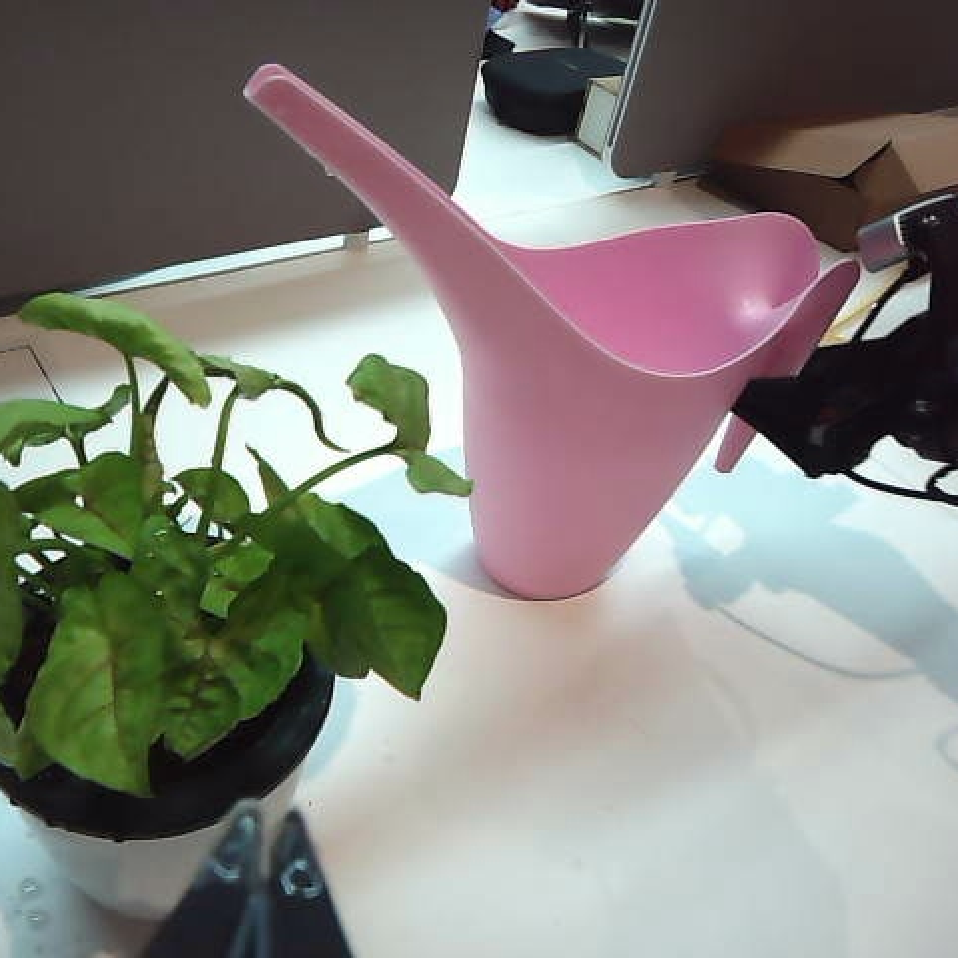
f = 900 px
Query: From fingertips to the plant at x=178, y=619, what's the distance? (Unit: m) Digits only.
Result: 0.165
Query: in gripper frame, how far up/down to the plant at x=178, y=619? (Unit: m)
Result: 0.078 down
